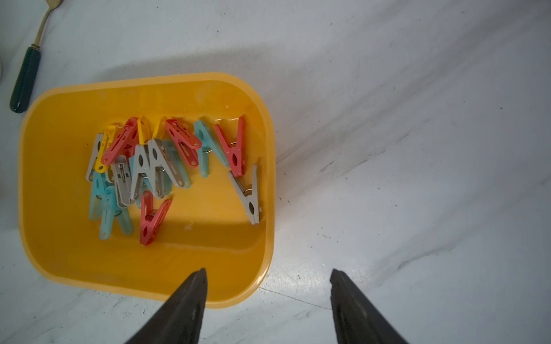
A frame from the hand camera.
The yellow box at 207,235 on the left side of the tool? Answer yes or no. yes
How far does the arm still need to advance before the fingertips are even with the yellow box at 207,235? around 3.9 inches
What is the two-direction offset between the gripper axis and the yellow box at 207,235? left 2.8 inches, down 2.6 inches
